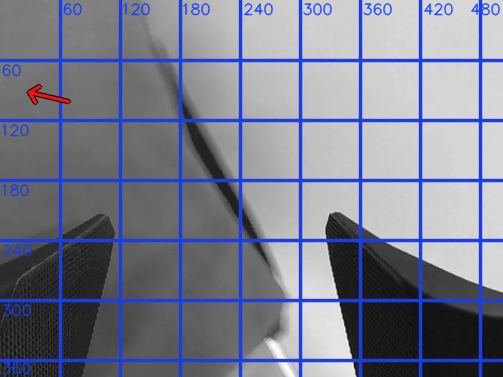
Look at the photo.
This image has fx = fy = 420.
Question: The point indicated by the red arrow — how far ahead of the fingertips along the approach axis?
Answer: The remaining forward travel before the fingers are even with the point indicated by the red arrow is 1.8 in.

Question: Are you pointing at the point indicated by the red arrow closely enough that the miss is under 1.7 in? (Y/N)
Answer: N

